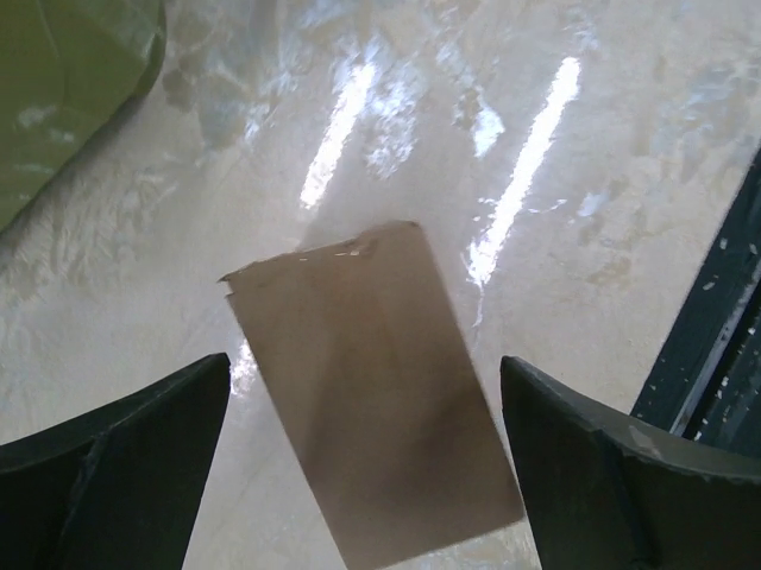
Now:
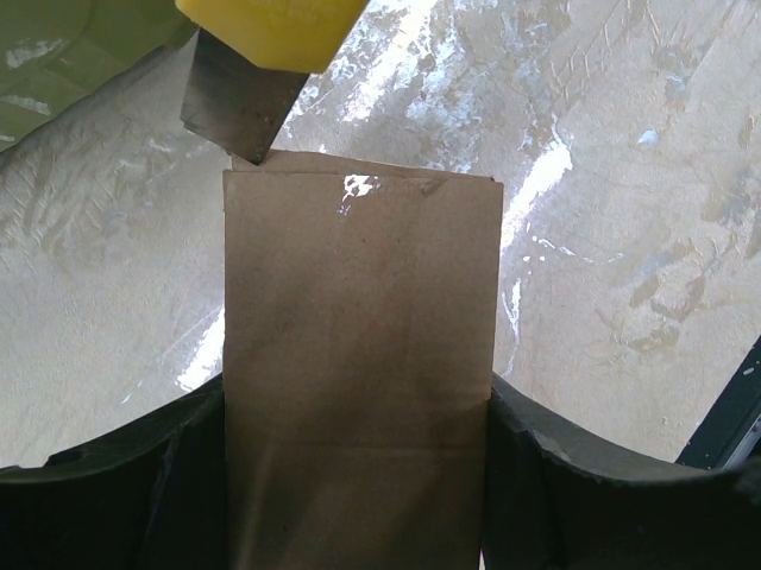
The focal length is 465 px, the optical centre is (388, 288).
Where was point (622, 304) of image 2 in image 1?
[572, 245]
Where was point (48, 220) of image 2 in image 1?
[69, 257]
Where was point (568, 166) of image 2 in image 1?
[500, 130]
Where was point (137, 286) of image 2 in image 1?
[150, 299]
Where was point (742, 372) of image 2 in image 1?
[701, 287]
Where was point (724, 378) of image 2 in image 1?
[680, 295]
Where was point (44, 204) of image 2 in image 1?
[64, 245]
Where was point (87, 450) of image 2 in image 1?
on the gripper
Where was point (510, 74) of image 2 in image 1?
[433, 59]
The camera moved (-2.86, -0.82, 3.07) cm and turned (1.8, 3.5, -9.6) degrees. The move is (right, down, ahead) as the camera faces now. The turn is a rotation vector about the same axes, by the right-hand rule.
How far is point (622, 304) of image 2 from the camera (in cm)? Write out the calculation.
Same point in image 1: (572, 245)
Lens distortion: small
Without the rotation = (572, 245) rotated by (-1.8, -3.5, 9.6) degrees = (543, 289)
Shift in x = 543 - 622 = -79 px
Pixels from centre = 543 - 388 = 155 px
Depth = (focal length × move right - pixels from centre × move ahead) / shift = (465 × (-2.86) - 155 × 3.07) / (-79) = (-1329.9 - 475.85) / (-79) = -1805.75 / (-79) = 22.9 cm
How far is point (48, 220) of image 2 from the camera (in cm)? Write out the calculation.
Same point in image 1: (69, 257)
Lens distortion: small
Without the rotation = (69, 257) rotated by (-1.8, -3.5, 9.6) degrees = (36, 213)
Shift in x = 36 - 48 = -12 px
Pixels from centre = 36 - 388 = -352 px
Depth = (focal length × move right - pixels from centre × move ahead) / shift = (465 × (-2.86) - (-352) × 3.07) / (-12) = (-1329.9 - (-1080.64)) / (-12) = -249.26 / (-12) = 20.8 cm
